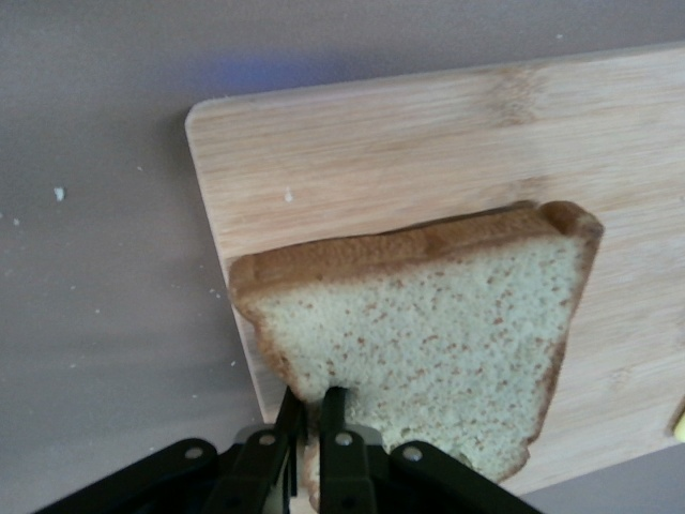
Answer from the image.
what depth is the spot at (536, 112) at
13.4 cm.
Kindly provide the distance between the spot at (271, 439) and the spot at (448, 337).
6.6 cm.
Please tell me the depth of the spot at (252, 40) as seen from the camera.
11.7 cm.
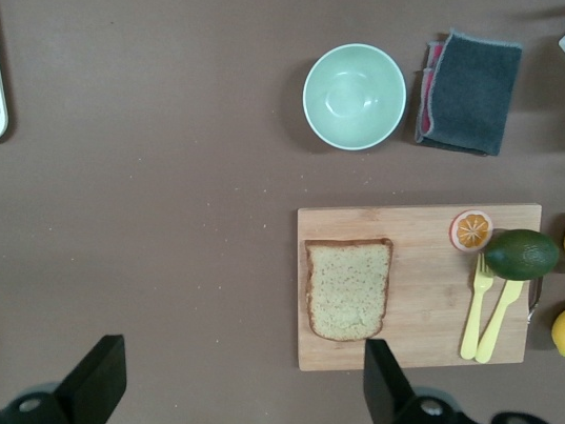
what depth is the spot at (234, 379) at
60.6 cm.
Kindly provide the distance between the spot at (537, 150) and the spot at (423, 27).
22.6 cm.
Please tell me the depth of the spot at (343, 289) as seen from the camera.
54.8 cm.
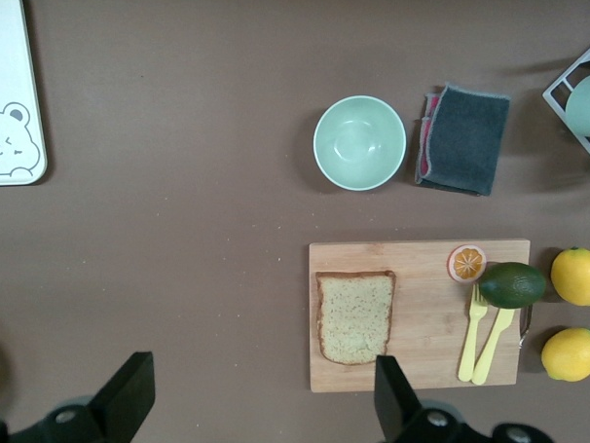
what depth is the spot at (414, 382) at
59.1 cm.
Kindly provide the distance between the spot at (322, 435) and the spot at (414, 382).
17.6 cm.
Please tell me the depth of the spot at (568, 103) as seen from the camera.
48.2 cm.
